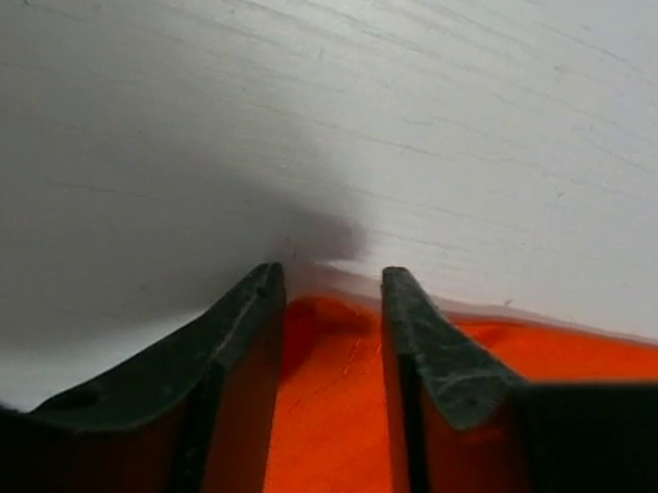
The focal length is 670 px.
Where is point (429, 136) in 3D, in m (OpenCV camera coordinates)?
(0.023, -0.025, 0.150)

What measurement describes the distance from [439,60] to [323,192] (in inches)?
1.49

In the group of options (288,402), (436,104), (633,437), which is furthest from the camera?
(288,402)

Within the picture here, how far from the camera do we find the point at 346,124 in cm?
14.0

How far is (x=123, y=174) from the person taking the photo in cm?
12.7

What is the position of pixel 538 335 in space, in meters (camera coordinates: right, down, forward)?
(0.061, 0.026, 0.194)

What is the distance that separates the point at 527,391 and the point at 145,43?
0.101 meters

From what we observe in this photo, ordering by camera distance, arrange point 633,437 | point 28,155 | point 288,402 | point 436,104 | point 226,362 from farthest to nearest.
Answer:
point 288,402 → point 436,104 → point 28,155 → point 226,362 → point 633,437

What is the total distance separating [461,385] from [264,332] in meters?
0.047

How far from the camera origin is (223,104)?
0.418ft

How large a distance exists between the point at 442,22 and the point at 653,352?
0.151m

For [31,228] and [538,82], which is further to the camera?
[538,82]

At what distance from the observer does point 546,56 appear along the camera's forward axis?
5.94 inches

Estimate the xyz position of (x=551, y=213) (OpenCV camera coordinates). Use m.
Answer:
(0.060, -0.009, 0.177)

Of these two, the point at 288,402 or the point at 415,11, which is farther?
the point at 288,402

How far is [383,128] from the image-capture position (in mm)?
144

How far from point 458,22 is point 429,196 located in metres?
0.041

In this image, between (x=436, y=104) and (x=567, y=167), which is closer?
(x=436, y=104)

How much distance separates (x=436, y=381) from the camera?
0.083 m

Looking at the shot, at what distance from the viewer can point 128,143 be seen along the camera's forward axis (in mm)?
124

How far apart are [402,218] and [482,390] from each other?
3.24 inches

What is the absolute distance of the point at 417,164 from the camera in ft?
0.498

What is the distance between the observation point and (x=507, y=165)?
0.534 feet
